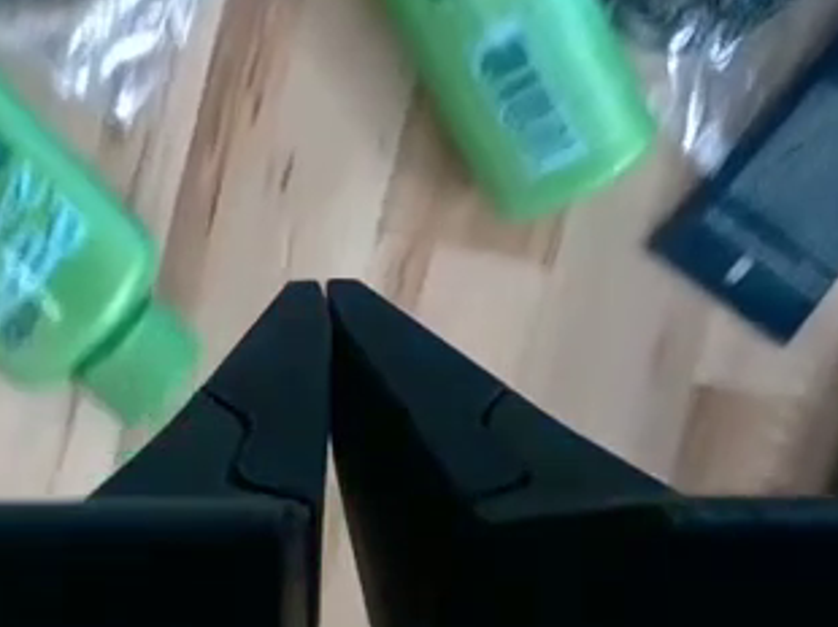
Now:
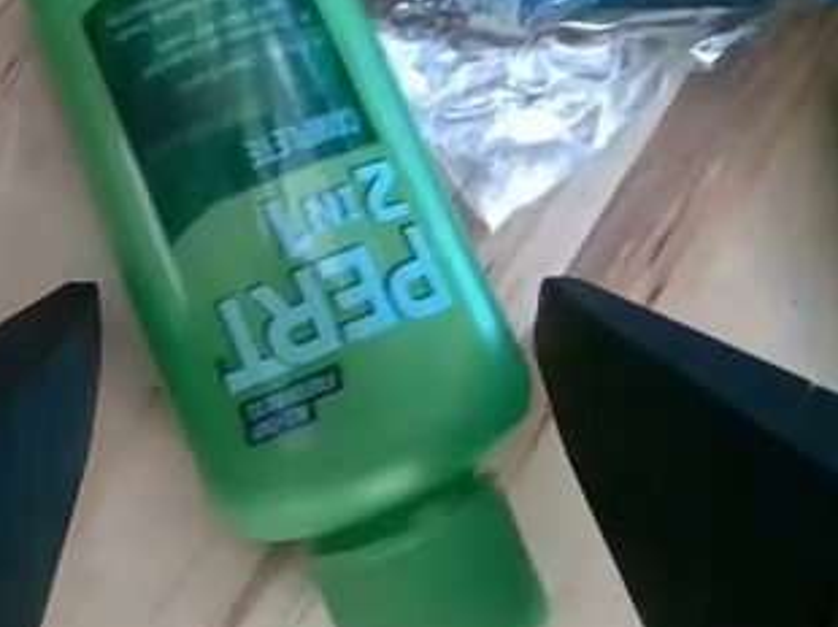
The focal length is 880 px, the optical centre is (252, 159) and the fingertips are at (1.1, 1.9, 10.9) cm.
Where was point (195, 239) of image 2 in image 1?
out of view
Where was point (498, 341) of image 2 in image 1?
[131, 230]
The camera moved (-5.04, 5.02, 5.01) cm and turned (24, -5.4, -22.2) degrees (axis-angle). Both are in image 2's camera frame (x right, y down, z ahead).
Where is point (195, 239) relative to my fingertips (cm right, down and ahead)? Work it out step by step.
In image 1: out of view, so can't triangulate
Depth by eye ≈ 9.3 cm
Right of the camera = (x - centre x) · depth / focal length = (195 - 252) · 9.3 / 880 = -0.6 cm
Down from the camera = (y - centre y) · depth / focal length = (239 - 159) · 9.3 / 880 = 0.8 cm
Offset = (right, down, depth) - fingertips = (-0.6, 0.8, 9.3) - (1.1, 1.9, 10.9) = (-1.7, -1.1, -1.6) cm
Is that point where the fingertips would close? maybe
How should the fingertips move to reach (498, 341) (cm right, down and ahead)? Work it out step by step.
In image 1: (131, 230)
Lens distortion: small
Without the rotation = (131, 230) rotated by (-24, 5.4, 22.2) degrees = (108, 582)
Disparity in x = 108 - 498 = -390 px
Pixels from centre = 108 - 252 = -144 px
Depth = (focal length · move right - pixels from centre · move ahead) / disparity = (880 · (-5.04) - (-144) · 5.01) / (-390) = (-4435.2 - (-721.44)) / (-390) = -3713.76 / (-390) = 9.5 cm
Right of the camera = (x - centre x) · depth / focal length = (498 - 252) · 9.5 / 880 = 2.7 cm
Down from the camera = (y - centre y) · depth / focal length = (341 - 159) · 9.5 / 880 = 2.0 cm
Offset = (right, down, depth) - fingertips = (2.7, 2.0, 9.5) - (1.1, 1.9, 10.9) = (1.6, 0.1, -1.4) cm
Is that point where the fingertips would close? yes
